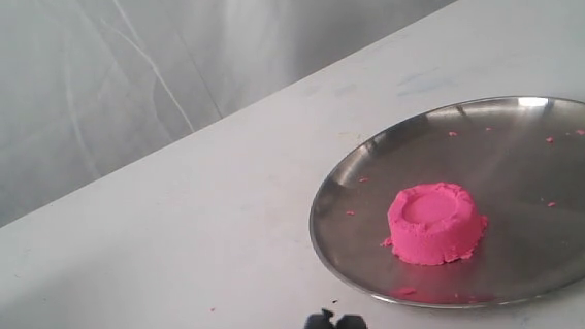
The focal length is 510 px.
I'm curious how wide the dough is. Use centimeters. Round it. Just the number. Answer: 7
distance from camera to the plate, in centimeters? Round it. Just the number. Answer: 33
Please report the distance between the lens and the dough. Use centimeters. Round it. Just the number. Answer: 35
